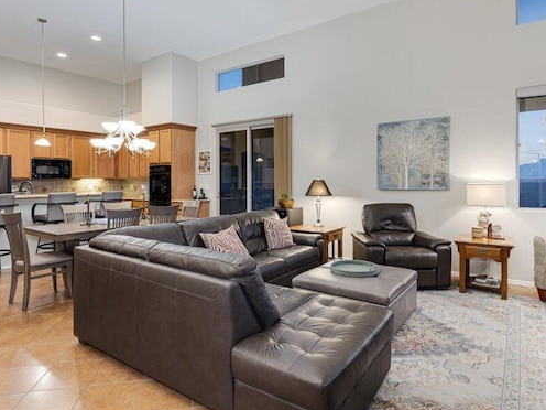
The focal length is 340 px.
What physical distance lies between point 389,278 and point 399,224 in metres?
1.78

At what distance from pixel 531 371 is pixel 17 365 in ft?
11.9

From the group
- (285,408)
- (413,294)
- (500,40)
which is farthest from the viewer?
(500,40)

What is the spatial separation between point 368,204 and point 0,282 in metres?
5.11

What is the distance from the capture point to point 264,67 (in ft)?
21.1

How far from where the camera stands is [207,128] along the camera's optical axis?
729cm

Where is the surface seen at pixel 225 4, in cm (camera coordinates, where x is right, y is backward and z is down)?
(-71, -498, -301)

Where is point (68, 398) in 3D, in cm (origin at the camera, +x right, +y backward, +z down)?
(-125, -222, 118)

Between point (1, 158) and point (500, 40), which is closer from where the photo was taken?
point (500, 40)

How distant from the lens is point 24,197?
536cm

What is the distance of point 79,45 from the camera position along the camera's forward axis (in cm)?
647

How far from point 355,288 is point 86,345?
2204 millimetres

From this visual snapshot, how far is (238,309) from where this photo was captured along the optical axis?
72.8 inches

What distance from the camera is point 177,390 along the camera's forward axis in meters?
2.17

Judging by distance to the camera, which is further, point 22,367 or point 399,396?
point 22,367

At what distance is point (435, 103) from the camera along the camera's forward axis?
460cm

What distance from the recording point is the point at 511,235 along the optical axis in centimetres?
422

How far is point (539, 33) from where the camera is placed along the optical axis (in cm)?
384

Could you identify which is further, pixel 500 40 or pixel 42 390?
pixel 500 40

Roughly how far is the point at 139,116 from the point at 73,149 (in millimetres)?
1659

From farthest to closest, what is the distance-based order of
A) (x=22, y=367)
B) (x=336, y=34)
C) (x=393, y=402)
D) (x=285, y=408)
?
(x=336, y=34) → (x=22, y=367) → (x=393, y=402) → (x=285, y=408)

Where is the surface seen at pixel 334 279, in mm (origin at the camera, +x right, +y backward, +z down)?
(539, -3020, 642)

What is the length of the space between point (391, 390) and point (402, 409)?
168mm
